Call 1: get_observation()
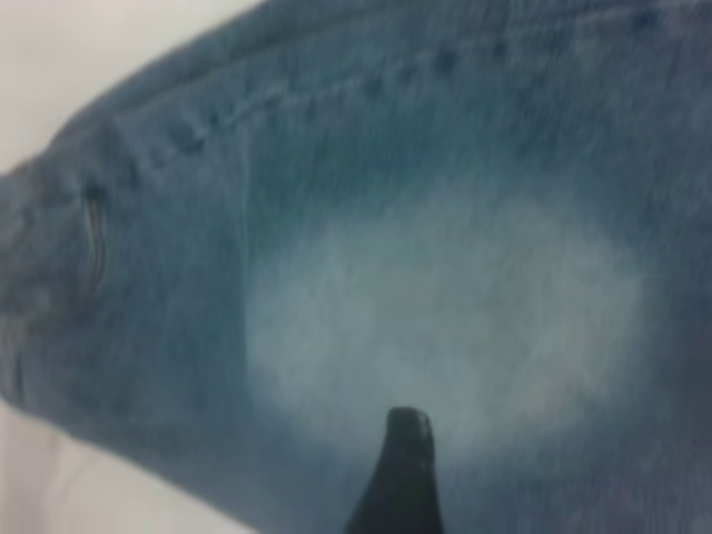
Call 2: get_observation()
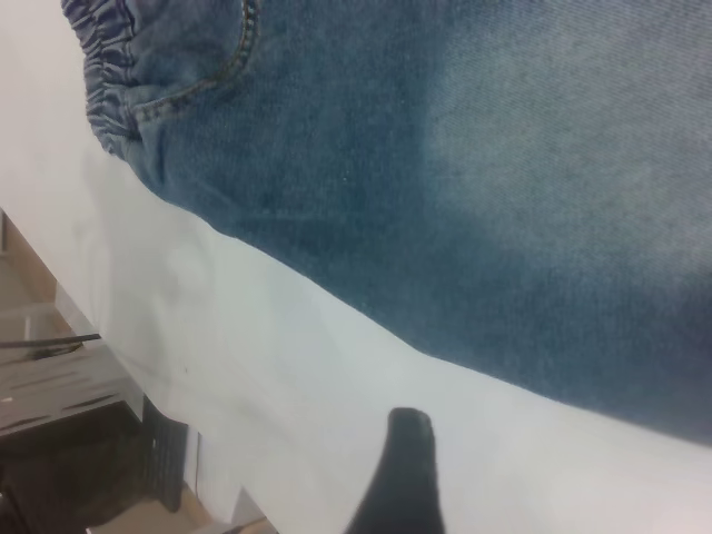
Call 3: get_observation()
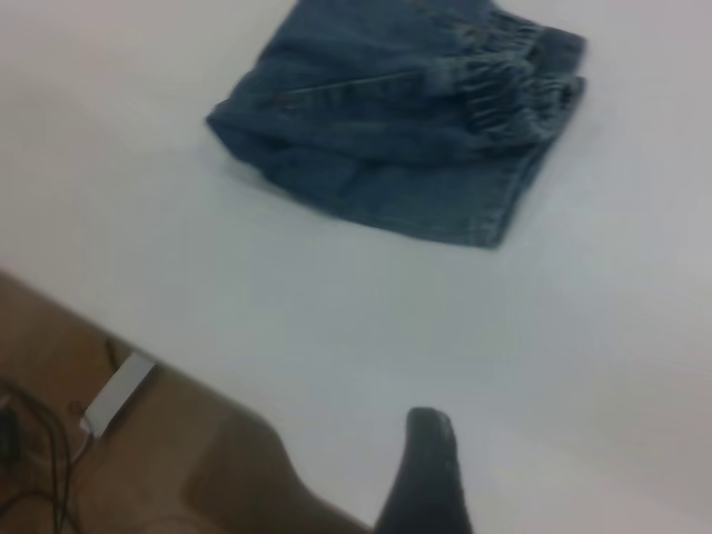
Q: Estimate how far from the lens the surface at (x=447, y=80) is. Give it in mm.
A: around 535 mm
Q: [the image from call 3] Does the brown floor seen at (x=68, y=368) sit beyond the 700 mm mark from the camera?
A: yes
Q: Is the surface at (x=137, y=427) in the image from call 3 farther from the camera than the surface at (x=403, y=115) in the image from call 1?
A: yes
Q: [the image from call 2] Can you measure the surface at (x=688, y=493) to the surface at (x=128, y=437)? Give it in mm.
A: around 1159 mm
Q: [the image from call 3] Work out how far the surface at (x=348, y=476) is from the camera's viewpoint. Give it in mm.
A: around 424 mm
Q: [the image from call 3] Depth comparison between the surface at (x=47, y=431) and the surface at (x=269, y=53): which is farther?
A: the surface at (x=47, y=431)
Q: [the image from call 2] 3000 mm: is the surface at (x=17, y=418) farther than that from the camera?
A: no
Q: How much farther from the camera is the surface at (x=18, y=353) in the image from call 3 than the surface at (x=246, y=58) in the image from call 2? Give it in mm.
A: 1275 mm
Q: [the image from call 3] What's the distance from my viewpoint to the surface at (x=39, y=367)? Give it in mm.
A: around 1591 mm
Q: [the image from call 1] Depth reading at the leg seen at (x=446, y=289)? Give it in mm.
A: around 253 mm
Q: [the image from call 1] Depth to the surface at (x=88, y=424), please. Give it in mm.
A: around 383 mm
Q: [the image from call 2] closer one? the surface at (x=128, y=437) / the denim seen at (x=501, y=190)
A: the denim seen at (x=501, y=190)
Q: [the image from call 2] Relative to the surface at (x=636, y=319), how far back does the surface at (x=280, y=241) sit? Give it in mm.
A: around 119 mm
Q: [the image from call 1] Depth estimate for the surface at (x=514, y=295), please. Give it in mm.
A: around 237 mm
